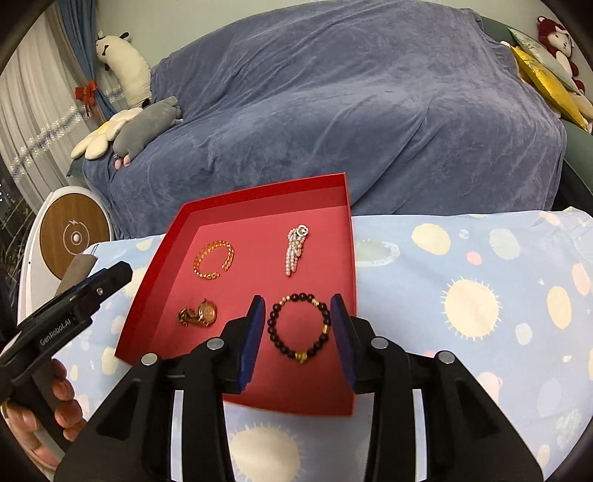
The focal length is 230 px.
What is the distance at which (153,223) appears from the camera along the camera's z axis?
3.024 feet

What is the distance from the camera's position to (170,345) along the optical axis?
0.701 feet

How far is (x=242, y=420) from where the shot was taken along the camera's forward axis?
0.148 metres

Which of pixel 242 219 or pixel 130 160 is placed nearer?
pixel 242 219

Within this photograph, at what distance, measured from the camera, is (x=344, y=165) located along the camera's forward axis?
621mm

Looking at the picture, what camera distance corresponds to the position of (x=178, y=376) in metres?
0.063

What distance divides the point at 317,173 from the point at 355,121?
0.631ft

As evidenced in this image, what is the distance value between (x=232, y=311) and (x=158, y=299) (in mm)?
109

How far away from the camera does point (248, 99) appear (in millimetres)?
849

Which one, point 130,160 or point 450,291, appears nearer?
point 450,291

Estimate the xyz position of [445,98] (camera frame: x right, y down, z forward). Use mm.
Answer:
(468, -448, 498)

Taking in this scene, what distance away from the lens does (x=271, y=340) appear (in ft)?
0.635

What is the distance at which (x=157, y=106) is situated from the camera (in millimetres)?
885

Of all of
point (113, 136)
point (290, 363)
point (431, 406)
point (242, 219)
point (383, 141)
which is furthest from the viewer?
point (113, 136)

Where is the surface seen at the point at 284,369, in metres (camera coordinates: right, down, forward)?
(-0.010, 0.110, 0.174)

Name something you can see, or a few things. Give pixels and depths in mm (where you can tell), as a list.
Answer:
- cloth [463,297]: 172 mm
- dark bead bracelet [298,328]
- gold chain [198,313]
- red tray [174,237]: 289 mm
- gold bangle [214,260]

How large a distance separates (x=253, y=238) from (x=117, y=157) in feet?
3.687

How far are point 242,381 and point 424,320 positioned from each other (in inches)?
6.66
